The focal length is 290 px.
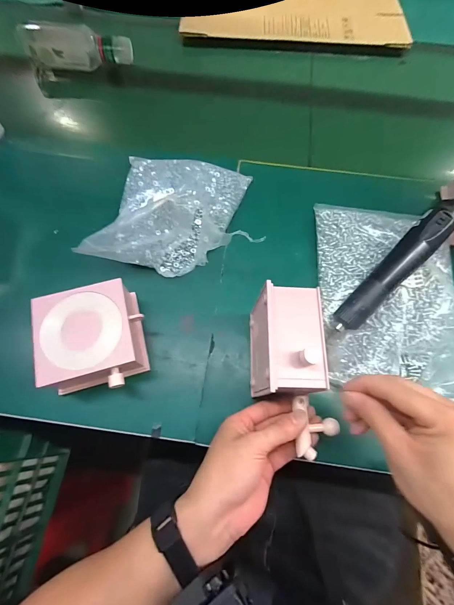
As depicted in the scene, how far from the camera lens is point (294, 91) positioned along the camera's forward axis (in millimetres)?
579

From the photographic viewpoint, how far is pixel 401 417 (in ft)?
0.76

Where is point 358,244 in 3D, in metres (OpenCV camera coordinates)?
(0.183, -0.081, 0.405)

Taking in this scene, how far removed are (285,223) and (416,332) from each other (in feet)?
0.76

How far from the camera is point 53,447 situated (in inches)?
20.09

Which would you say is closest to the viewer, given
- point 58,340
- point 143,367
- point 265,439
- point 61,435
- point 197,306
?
point 265,439

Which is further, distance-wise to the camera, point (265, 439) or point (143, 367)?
point (143, 367)

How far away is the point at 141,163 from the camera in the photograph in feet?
1.49

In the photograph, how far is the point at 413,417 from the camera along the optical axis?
226mm

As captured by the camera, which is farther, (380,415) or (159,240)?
(159,240)

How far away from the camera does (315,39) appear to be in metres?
0.63

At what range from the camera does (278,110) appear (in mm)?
593

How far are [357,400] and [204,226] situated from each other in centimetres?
28.6

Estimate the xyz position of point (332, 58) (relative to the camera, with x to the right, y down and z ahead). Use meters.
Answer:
(0.224, -0.517, 0.616)

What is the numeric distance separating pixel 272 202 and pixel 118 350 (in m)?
0.36

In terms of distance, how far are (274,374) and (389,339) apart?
0.19 meters

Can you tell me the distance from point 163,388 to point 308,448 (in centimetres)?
18.0

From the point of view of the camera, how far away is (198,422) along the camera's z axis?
1.132 feet

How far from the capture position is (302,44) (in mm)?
633

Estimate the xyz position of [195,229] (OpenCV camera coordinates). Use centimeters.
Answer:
(-4.4, -10.3, 40.8)

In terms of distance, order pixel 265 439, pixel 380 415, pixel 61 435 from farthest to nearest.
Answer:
pixel 61 435 > pixel 265 439 > pixel 380 415

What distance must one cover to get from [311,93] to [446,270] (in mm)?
431

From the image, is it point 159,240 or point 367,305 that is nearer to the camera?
point 367,305
